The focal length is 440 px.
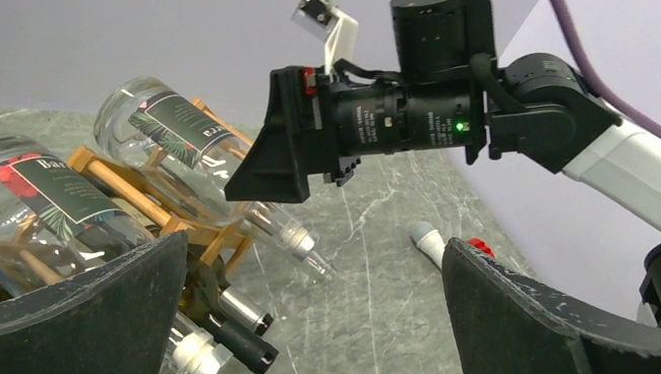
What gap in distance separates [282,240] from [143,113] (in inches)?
6.93

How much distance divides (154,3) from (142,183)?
15.80 inches

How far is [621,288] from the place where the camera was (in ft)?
2.69

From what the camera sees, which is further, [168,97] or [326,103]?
[168,97]

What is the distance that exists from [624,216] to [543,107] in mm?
671

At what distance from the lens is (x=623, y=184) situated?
32.7cm

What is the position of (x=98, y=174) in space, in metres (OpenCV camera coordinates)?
(-0.209, -0.011, 0.393)

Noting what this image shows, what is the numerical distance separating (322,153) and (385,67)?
0.66 meters

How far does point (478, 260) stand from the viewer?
11.7 cm

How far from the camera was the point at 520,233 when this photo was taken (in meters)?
1.01

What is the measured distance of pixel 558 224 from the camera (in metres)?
0.93

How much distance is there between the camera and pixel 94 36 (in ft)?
2.29

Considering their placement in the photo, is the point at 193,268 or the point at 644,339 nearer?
the point at 644,339

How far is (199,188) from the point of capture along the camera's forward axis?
0.41 metres

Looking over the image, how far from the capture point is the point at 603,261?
0.85 metres

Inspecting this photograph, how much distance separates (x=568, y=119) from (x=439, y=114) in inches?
3.38

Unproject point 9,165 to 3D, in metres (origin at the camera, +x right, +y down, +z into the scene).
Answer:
(-0.225, -0.015, 0.305)

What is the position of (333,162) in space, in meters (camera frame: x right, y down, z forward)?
(0.002, -0.020, 0.349)

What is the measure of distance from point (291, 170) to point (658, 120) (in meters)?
0.76

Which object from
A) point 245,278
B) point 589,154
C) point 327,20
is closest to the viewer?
point 589,154

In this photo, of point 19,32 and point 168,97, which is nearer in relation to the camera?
point 168,97

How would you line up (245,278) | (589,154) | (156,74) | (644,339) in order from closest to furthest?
(644,339), (589,154), (245,278), (156,74)

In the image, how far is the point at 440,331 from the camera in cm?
71.7
